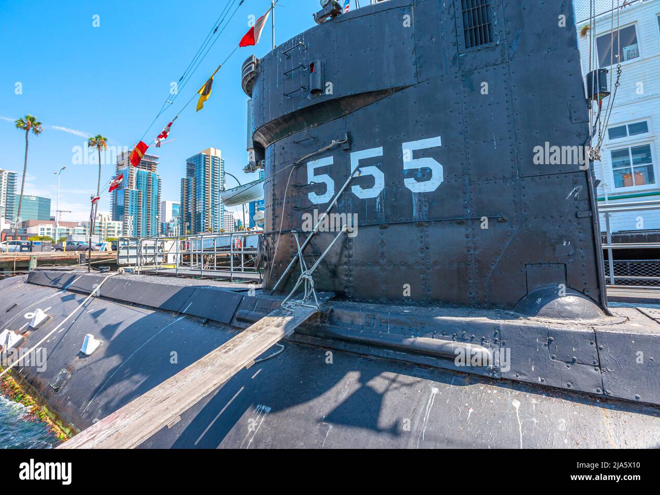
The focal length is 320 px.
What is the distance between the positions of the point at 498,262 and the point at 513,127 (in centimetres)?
149

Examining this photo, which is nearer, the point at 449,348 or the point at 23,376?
the point at 449,348

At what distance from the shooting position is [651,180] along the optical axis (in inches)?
511

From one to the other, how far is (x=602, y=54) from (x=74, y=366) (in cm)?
2228

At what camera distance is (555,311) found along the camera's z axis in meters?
3.23

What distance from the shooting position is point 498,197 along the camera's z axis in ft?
11.7

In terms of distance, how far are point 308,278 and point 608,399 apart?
10.6 ft

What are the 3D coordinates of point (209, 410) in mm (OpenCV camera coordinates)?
(-1379, 1862, 3677)

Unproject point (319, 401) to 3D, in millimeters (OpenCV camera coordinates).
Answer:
(-108, 1602, 3357)

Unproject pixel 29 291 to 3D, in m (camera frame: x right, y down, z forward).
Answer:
(-11.38, 1.66, 12.19)

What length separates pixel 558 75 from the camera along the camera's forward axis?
3402 mm

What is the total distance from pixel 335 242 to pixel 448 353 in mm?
2006

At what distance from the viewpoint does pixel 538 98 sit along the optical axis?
3469 mm

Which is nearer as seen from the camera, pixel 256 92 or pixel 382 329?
pixel 382 329

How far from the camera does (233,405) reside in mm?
3642

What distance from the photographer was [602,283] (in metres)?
3.27

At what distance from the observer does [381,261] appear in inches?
162

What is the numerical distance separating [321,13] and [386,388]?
16.6 ft

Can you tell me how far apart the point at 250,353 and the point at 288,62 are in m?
4.28

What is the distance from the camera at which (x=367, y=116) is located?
4.37m
